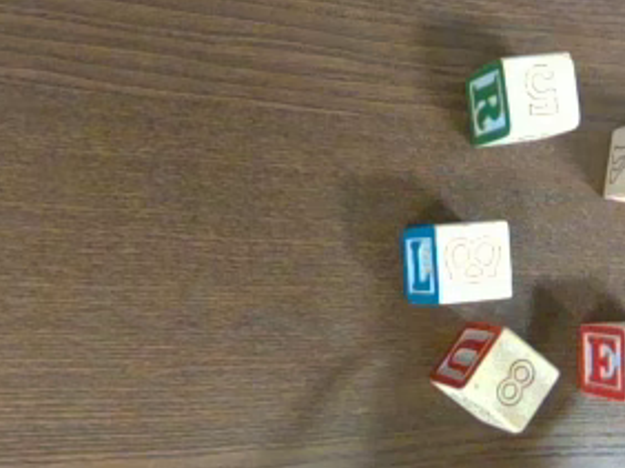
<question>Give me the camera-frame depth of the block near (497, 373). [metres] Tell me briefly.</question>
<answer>Roughly 0.274 m.</answer>
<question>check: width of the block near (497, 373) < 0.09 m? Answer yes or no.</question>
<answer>yes</answer>
